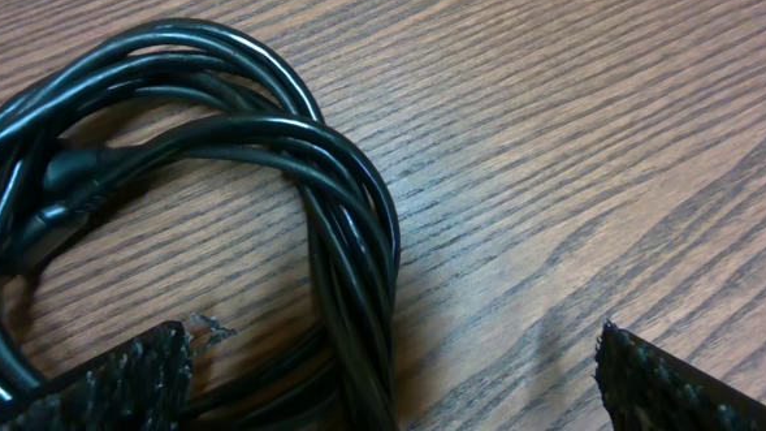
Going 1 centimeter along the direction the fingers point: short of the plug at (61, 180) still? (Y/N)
Y.
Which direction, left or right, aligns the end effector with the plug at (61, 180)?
For the plug at (61, 180), it's left.
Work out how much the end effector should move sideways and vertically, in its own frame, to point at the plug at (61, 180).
Go 8.1 cm left and 3.1 cm up.
